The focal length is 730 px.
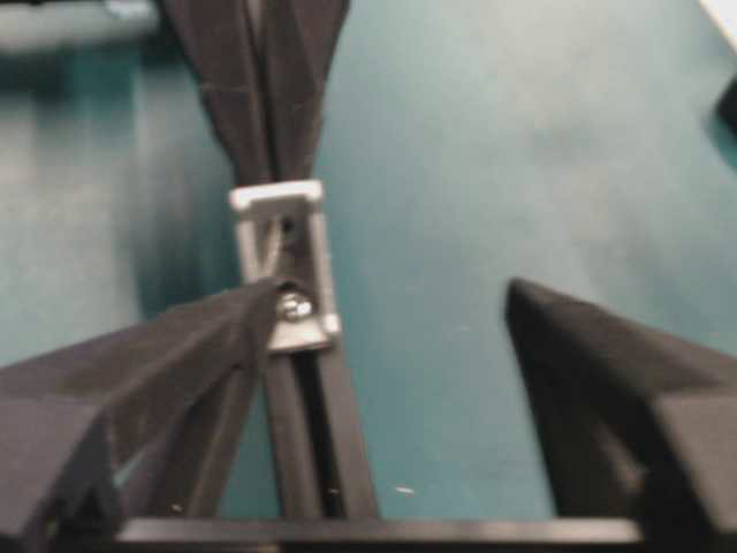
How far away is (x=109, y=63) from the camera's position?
27.1cm

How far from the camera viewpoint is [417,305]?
22.0 centimetres

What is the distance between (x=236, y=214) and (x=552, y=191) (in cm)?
13.1

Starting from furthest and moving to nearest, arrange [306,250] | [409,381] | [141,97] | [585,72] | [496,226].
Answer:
[585,72], [141,97], [496,226], [409,381], [306,250]

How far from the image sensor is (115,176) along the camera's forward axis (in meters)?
0.240

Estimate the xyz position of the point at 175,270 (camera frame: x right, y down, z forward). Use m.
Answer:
(-0.055, 0.000, 0.221)

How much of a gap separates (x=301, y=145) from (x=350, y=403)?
2.35 inches

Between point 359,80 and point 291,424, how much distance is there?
0.159 meters

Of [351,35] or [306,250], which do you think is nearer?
[306,250]

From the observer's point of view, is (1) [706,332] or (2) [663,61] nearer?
(1) [706,332]

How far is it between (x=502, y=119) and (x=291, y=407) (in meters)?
0.154

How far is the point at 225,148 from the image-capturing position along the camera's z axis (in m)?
0.165

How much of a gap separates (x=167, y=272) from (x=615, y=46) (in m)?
0.203

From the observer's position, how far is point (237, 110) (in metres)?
0.162

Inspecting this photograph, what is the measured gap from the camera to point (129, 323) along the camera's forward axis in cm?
20.9

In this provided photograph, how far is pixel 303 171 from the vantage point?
0.558 feet

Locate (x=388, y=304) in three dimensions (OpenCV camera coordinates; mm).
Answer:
(9, 10, 219)

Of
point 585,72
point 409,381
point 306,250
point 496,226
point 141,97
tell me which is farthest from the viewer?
point 585,72

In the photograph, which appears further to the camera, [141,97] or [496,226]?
[141,97]

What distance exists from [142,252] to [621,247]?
0.152 metres

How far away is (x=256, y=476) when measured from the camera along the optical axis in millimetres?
186

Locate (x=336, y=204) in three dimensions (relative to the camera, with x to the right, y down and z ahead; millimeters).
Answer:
(-7, -22, 240)

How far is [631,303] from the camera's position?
225mm
